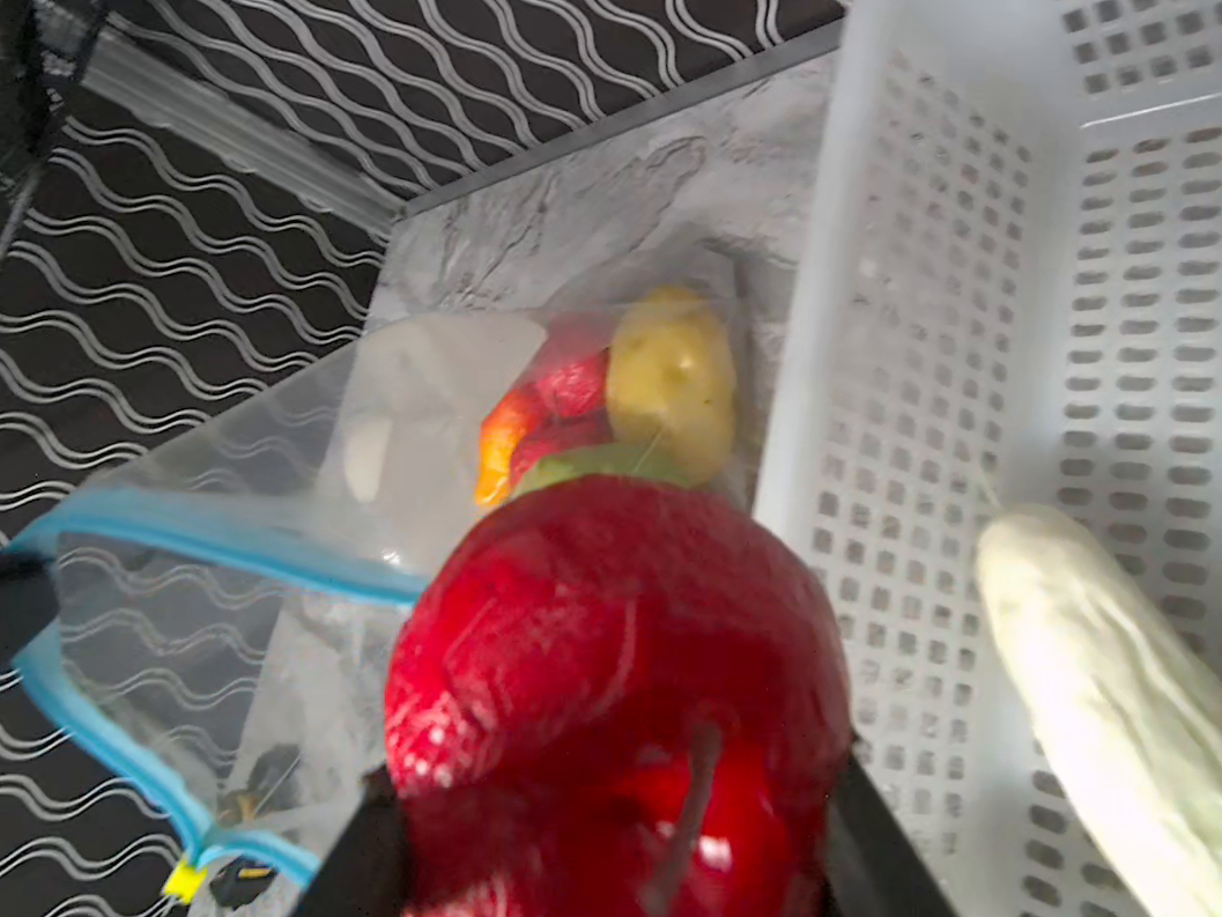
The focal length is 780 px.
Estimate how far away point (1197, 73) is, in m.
0.270
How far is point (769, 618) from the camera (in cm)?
8.4
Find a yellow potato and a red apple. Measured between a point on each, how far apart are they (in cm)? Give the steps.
Yellow potato: at (672, 378), depth ≈ 36.4 cm
Red apple: at (597, 662), depth ≈ 7.7 cm
Offset in the image plane ≈ 3.3 cm
Depth offset = 36.4 − 7.7 = 28.7 cm
Straight-line distance = √(offset in the image plane² + depth offset²) = √(3.3² + 28.7²) = 28.9 cm
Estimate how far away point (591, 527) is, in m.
0.086
